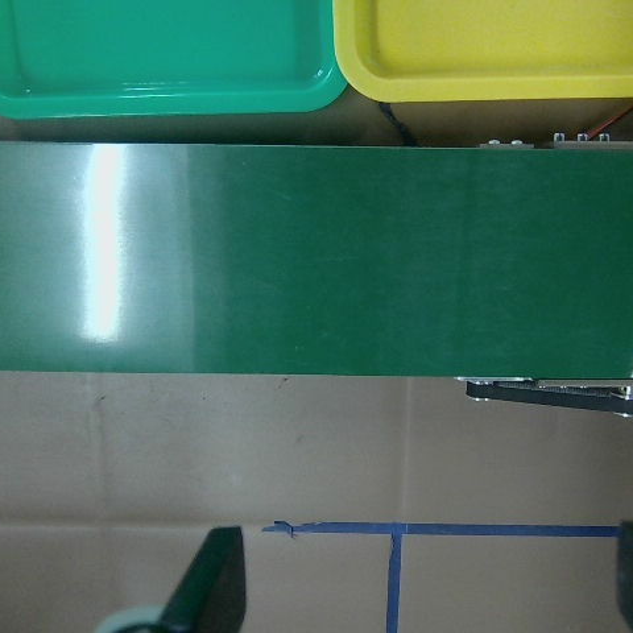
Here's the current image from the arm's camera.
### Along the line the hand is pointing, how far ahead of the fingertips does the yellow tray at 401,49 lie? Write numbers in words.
twenty-nine centimetres

